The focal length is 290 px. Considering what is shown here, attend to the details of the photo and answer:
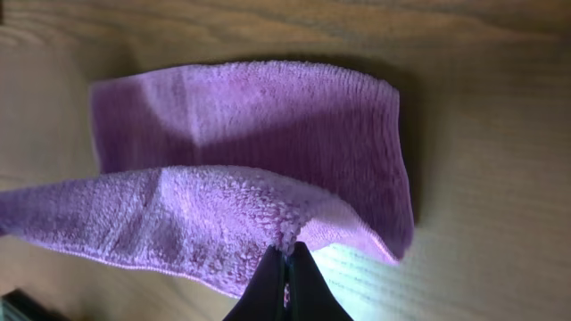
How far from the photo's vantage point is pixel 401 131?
0.170 meters

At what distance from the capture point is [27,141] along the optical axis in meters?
0.373

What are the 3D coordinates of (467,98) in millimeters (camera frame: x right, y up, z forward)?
(98, 32, 152)

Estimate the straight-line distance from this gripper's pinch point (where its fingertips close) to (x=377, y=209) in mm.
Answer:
103

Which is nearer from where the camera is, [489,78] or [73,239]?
[489,78]

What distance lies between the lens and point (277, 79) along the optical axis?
0.641ft

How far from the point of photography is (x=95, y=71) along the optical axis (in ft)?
0.941

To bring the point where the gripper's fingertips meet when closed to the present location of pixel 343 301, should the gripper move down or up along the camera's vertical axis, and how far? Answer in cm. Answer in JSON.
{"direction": "down", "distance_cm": 6.7}

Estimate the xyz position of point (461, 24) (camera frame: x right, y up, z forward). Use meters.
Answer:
(0.093, 0.070, 0.148)

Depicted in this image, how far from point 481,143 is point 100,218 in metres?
0.257

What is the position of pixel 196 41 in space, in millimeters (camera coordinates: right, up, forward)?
(-67, 92, 225)

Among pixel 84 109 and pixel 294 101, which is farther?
pixel 84 109

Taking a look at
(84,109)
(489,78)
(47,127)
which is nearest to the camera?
(489,78)

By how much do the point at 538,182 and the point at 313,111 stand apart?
12.5cm

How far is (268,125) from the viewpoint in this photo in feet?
0.672

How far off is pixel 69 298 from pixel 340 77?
1.531 feet

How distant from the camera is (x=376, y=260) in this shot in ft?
0.622

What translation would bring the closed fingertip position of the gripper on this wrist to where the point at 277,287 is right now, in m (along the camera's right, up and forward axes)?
(-0.001, 0.006, -0.031)

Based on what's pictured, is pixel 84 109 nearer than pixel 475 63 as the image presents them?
No

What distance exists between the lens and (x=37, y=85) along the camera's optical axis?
13.33 inches

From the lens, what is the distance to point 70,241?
21.7 centimetres

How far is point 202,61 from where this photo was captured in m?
0.226

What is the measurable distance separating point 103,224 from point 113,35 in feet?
0.566

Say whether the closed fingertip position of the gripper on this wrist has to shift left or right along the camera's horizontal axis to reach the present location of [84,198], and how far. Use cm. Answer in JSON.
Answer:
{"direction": "left", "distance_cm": 15.1}

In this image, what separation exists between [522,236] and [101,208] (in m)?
0.271

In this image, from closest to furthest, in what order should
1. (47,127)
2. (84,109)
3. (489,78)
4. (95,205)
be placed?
(489,78) → (95,205) → (84,109) → (47,127)

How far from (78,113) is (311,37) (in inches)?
10.71
